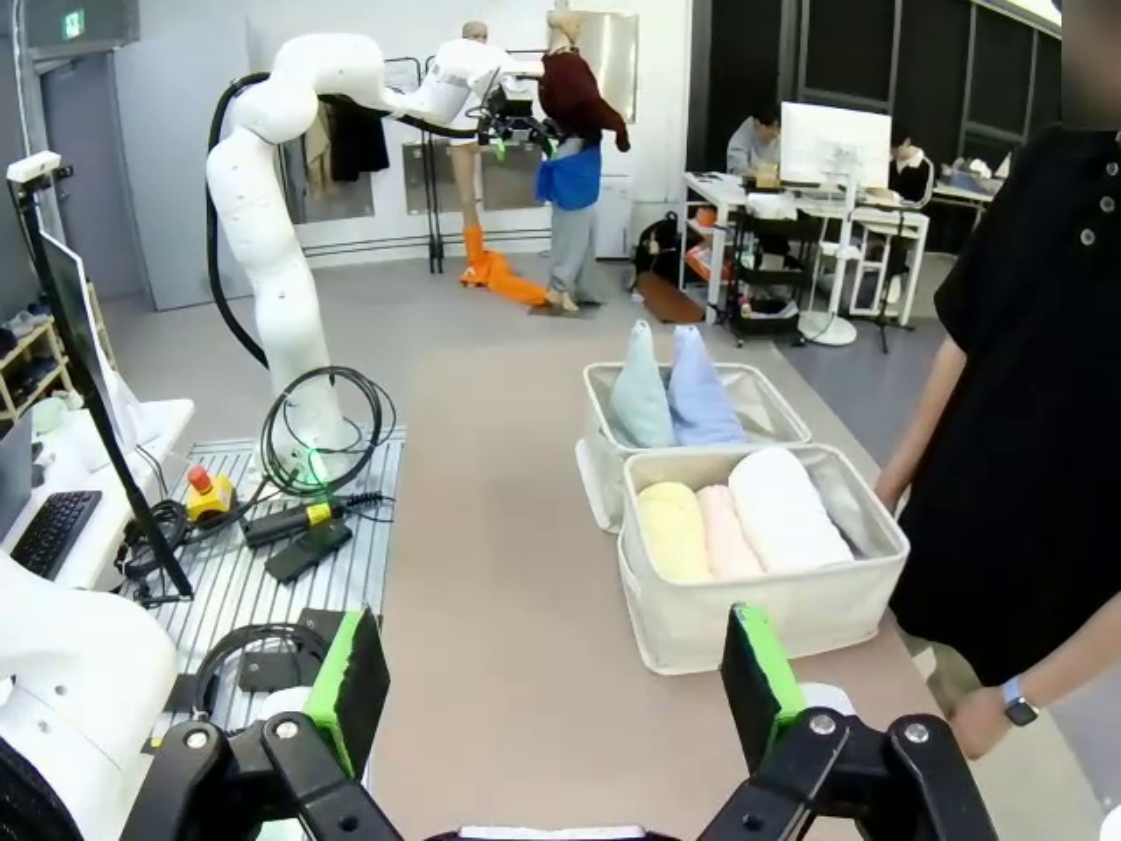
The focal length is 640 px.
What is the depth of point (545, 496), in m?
0.886
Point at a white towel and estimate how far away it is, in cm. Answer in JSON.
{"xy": [792, 533], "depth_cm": 62.9}
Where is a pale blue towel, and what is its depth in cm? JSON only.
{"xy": [640, 407], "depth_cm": 87.5}
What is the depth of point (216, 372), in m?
3.017
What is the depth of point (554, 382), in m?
1.151
